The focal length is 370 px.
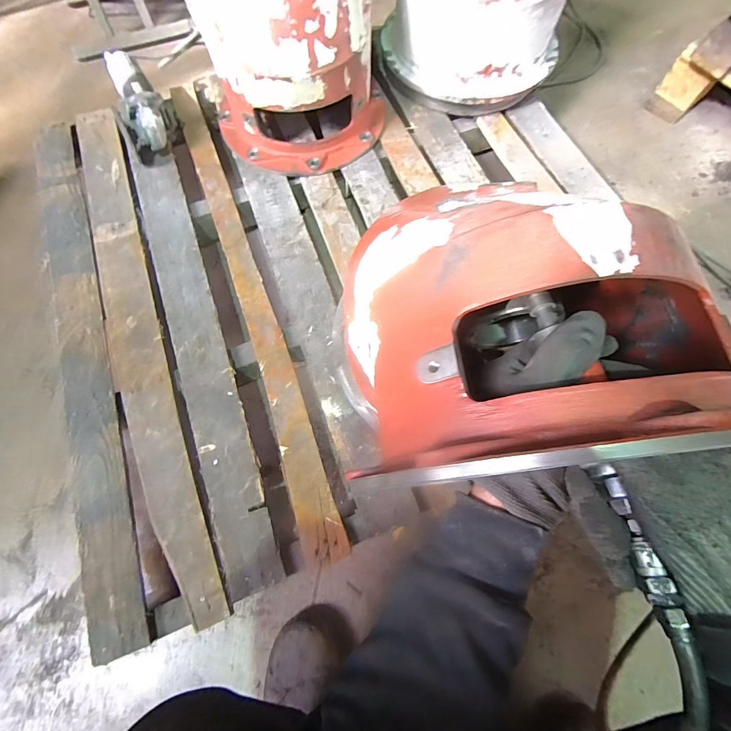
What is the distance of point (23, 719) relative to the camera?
0.53m

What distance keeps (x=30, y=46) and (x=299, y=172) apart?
899mm

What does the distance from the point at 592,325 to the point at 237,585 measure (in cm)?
50.7

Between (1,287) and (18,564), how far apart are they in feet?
1.81

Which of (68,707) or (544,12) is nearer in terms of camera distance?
(68,707)

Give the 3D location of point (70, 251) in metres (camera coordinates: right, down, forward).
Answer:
(-0.513, -0.198, 0.635)

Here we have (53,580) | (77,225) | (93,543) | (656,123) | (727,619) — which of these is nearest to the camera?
(727,619)

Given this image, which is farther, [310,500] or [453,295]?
[310,500]

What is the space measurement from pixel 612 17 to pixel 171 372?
147.2 cm

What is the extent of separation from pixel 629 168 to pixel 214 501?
1.06 meters

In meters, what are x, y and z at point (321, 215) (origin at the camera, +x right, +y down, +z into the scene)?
(-0.080, -0.272, 0.665)

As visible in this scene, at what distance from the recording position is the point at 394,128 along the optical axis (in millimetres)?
736

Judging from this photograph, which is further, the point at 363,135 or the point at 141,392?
the point at 363,135

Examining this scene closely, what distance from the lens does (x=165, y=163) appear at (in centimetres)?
70.4

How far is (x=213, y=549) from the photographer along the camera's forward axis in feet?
1.62

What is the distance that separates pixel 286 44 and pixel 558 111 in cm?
67.7

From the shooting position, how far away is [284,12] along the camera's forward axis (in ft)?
1.72

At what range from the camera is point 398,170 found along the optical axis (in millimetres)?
700

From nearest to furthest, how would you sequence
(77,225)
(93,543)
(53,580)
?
(93,543) < (53,580) < (77,225)

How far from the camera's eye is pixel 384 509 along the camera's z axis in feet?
1.64

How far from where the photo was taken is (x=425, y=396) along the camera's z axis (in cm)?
24.5

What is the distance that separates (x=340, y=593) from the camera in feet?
1.82

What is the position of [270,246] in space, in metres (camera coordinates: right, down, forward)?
(-0.167, -0.210, 0.642)
